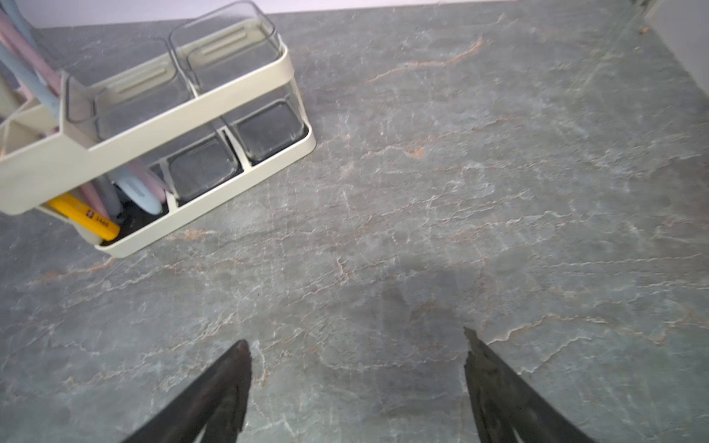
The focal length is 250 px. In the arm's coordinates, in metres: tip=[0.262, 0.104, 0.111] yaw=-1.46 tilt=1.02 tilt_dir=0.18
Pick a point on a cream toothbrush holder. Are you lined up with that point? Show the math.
Cream toothbrush holder: at (192, 110)
Where the gripper would land if lowered vertically: (372, 367)
Offset right in the image ≈ -0.127 m
Offset up in the image ≈ 0.154 m
Image right, in the arm's axes = (cos(yaw), sin(yaw)) = (cos(-1.46), sin(-1.46)) = (0.111, -0.994)
Image up, in the arm's axes = (-sin(yaw), cos(yaw)) = (0.994, 0.111)
Move = offset right × image right + offset up × image up = -0.127 × (0.111, -0.994) + 0.154 × (0.994, 0.111) = (0.139, 0.143) m
Goal = tip + move = (0.262, 0.104) + (0.139, 0.143) = (0.401, 0.247) m
Length of the move = √(0.139² + 0.143²) = 0.199 m
Lined up (within 0.02 m)? 0.199 ≥ 0.02, so no
